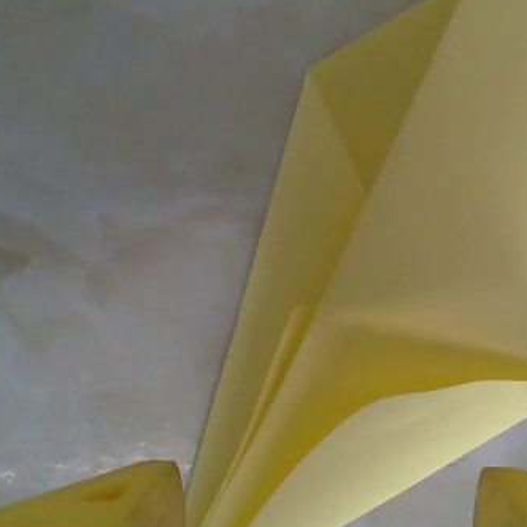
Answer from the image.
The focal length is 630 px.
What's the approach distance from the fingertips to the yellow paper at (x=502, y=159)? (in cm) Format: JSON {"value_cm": 7.8}
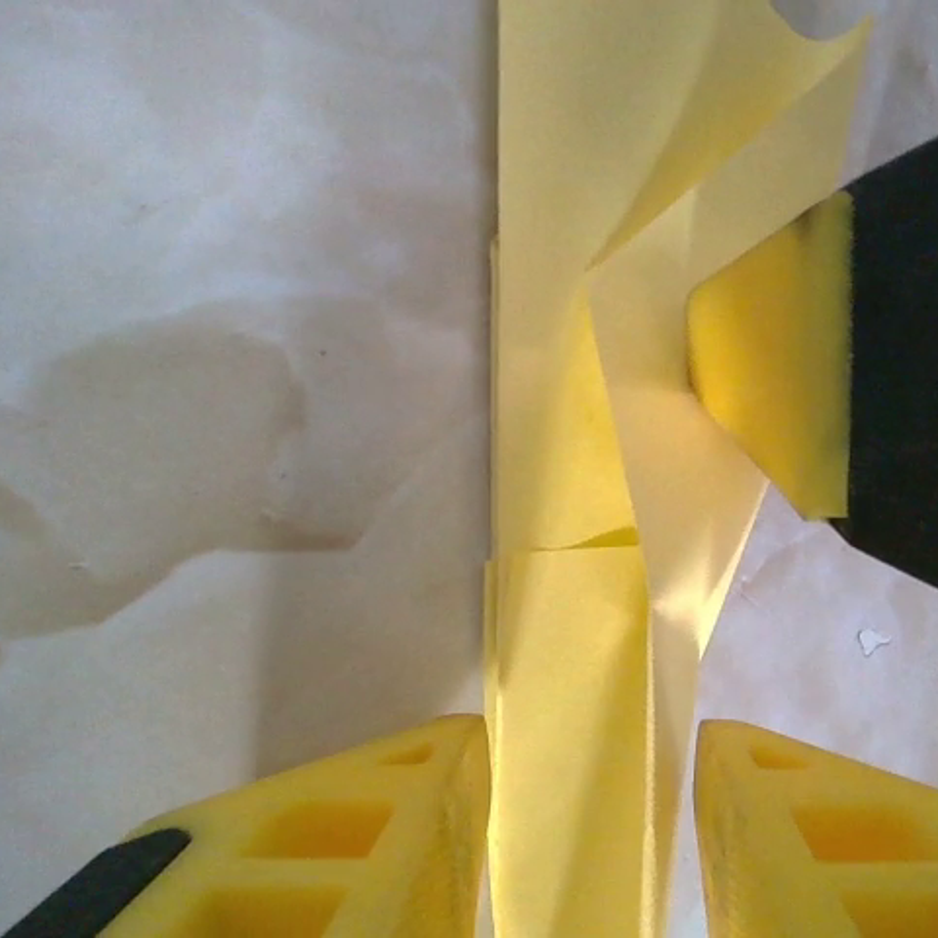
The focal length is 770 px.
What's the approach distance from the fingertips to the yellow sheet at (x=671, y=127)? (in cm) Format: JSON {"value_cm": 7.3}
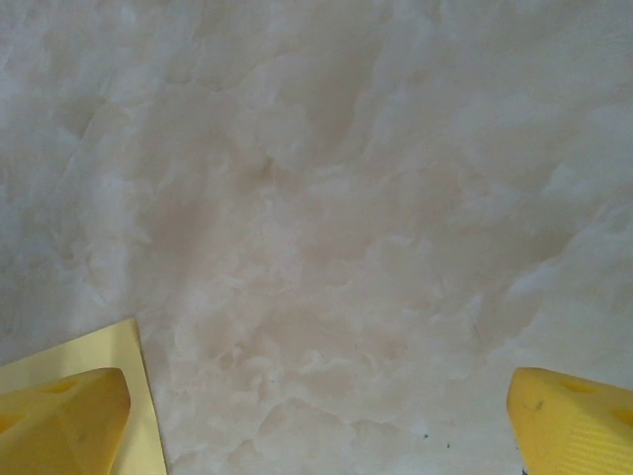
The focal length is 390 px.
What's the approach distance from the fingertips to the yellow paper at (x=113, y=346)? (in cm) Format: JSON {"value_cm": 10.5}
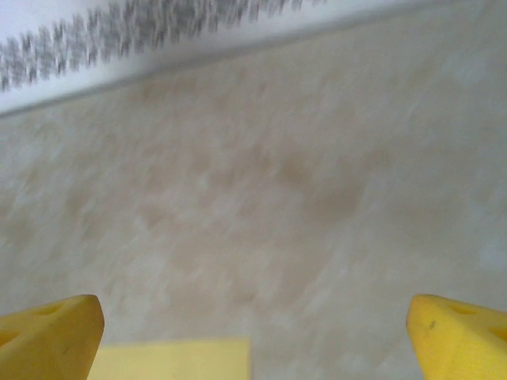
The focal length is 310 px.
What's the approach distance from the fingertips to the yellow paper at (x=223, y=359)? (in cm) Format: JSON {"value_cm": 10.2}
